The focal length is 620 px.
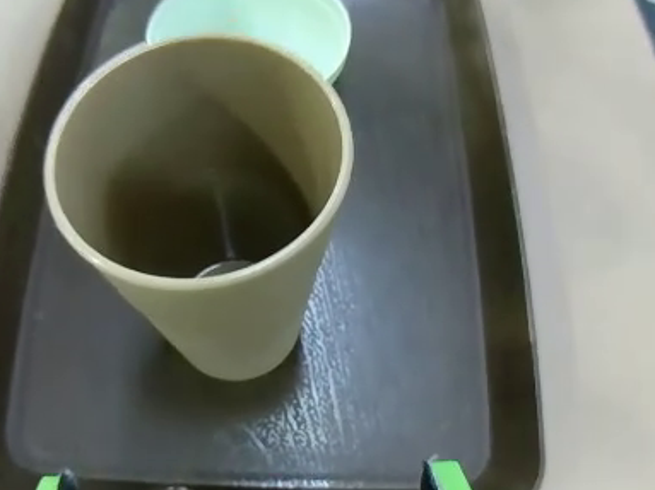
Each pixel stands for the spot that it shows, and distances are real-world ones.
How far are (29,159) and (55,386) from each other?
136 mm

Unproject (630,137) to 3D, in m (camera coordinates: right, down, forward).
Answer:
(0.212, -0.079, 0.398)

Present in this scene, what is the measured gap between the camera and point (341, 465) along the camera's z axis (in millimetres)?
288

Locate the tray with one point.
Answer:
[421, 400]

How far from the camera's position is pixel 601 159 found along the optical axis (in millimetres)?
386

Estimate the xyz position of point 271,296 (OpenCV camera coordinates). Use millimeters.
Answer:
(-16, 15, 178)

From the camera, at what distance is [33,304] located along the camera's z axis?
1.025 ft

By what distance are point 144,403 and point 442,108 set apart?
0.831 ft

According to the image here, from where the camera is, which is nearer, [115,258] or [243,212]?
[115,258]

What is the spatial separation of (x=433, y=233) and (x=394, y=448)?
123mm

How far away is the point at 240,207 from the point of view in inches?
10.86

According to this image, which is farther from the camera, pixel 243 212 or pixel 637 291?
pixel 637 291

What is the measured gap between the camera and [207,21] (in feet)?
1.161

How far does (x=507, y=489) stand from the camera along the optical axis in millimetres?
274

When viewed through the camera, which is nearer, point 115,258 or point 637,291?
point 115,258

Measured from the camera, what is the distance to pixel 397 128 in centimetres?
37.7

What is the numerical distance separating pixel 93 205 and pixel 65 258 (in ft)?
0.505

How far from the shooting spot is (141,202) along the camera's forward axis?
0.755 feet
